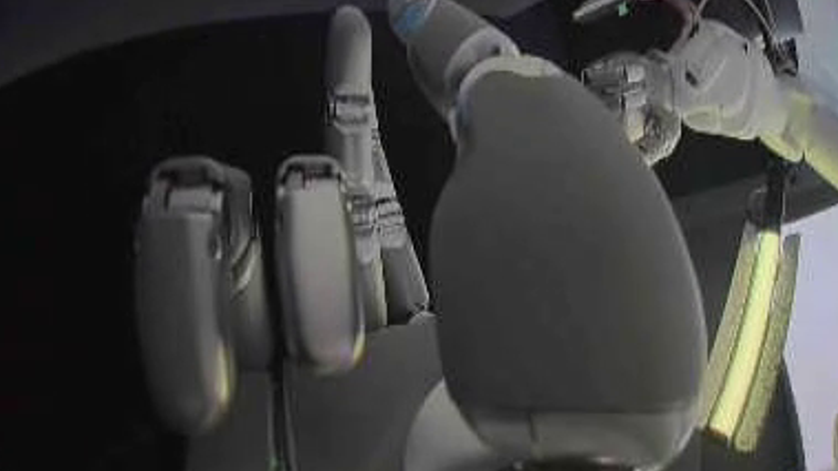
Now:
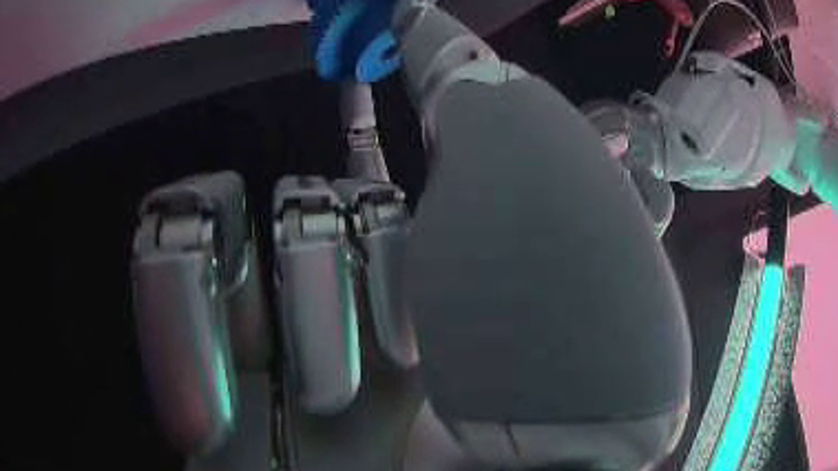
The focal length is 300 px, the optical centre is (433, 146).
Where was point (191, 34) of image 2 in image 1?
out of view
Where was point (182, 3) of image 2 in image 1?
out of view
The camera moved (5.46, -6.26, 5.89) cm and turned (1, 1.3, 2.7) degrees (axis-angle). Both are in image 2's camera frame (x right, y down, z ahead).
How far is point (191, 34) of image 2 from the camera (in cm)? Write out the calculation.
In image 1: out of view, so can't triangulate
Estimated depth ≈ 13.7 cm
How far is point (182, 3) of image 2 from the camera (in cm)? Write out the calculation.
In image 1: out of view, so can't triangulate
Estimated depth ≈ 11.2 cm
